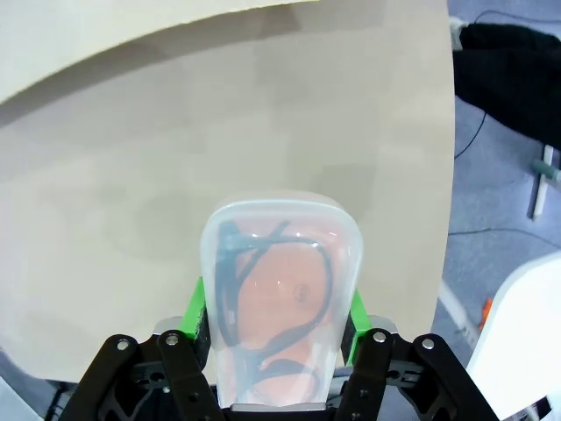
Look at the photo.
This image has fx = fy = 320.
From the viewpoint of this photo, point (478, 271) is 1375 mm away.
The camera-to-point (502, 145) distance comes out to 1092 mm.
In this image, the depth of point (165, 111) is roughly 200 mm.
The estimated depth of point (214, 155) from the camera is 217 mm.
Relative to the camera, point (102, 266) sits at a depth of 256 mm.
